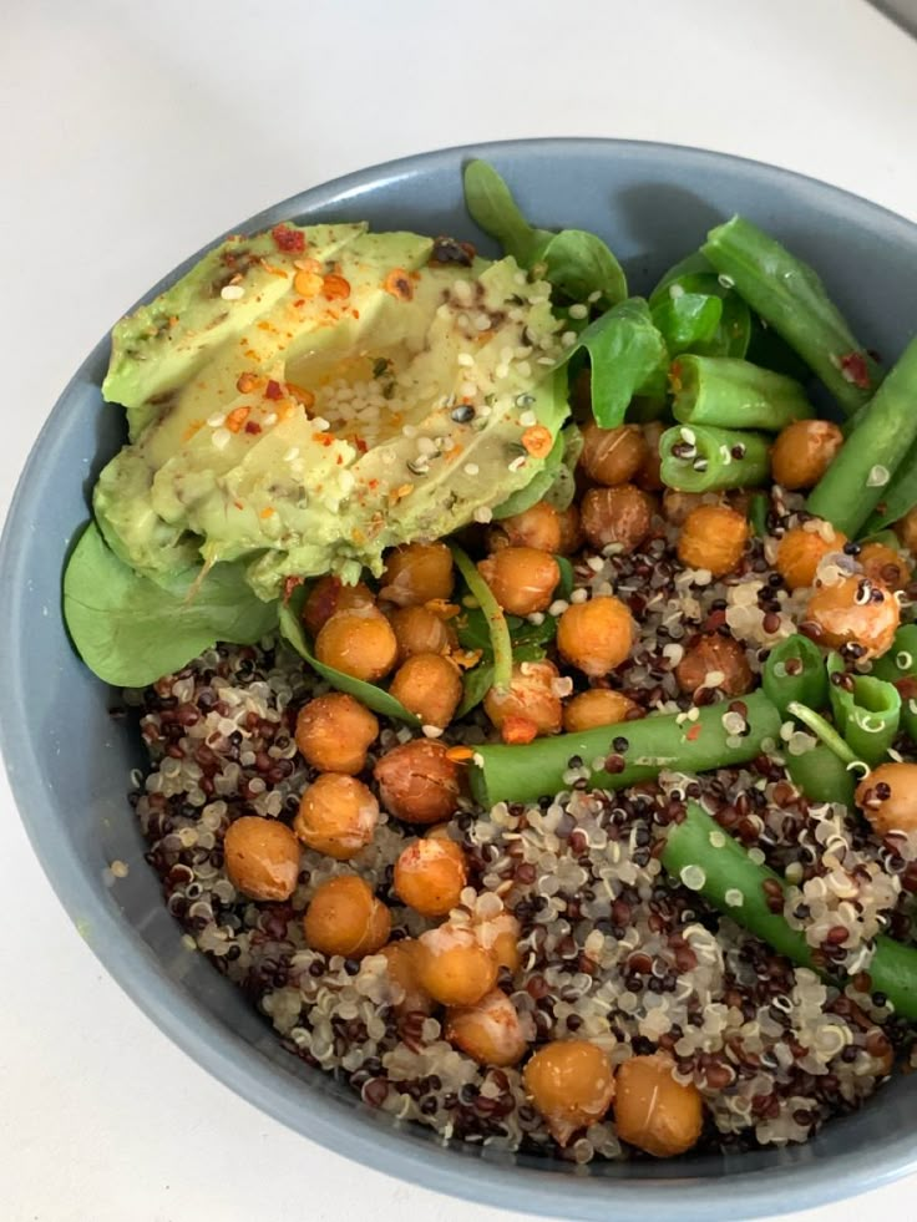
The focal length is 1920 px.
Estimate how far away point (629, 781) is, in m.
0.257
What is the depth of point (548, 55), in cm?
34.9
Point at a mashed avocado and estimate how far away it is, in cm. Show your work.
Position in the image: (325, 404)
Opposite edges: (101, 475), (557, 333)
Size in pixels = sqrt((557 - 101)**2 + (475 - 333)**2) = 478 px
Real size ~ 6.5 cm
Depth = focal length * real size / size in pixels = 1920 * 6.5 / 478 = 26.1 cm
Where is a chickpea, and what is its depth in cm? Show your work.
Position in the image: (657, 1106)
Opposite edges: (631, 1058), (680, 1152)
Size in pixels = sqrt((680 - 631)**2 + (1152 - 1058)**2) = 106 px
Real size ~ 1.3 cm
Depth = focal length * real size / size in pixels = 1920 * 1.3 / 106 = 23.5 cm
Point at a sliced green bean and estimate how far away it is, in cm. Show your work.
Position in the image: (629, 751)
Opposite edges: (472, 779), (779, 721)
Size in pixels = sqrt((779 - 472)**2 + (779 - 721)**2) = 312 px
Real size ~ 4.1 cm
Depth = focal length * real size / size in pixels = 1920 * 4.1 / 312 = 25.2 cm
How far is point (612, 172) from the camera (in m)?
0.277
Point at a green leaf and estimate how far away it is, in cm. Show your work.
Position in the image: (153, 614)
Opposite edges: (64, 607), (275, 622)
Size in pixels = sqrt((275 - 64)**2 + (622 - 607)**2) = 212 px
Real size ~ 2.9 cm
Depth = focal length * real size / size in pixels = 1920 * 2.9 / 212 = 26.3 cm
